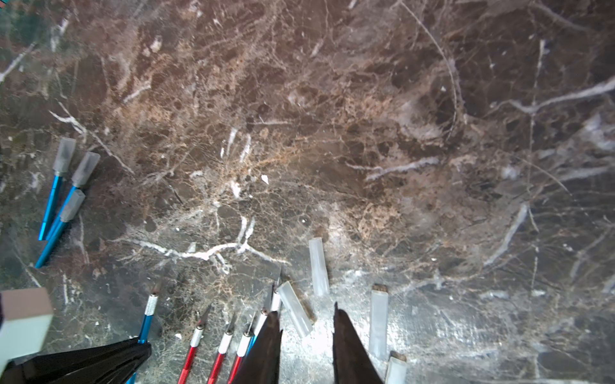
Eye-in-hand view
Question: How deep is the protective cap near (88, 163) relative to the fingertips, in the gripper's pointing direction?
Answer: 0.174 m

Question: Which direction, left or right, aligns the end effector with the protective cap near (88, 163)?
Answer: Left

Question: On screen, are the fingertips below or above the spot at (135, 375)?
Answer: Above

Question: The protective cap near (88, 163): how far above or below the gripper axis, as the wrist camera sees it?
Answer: 0.010 m up

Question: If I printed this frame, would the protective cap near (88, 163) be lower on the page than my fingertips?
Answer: No

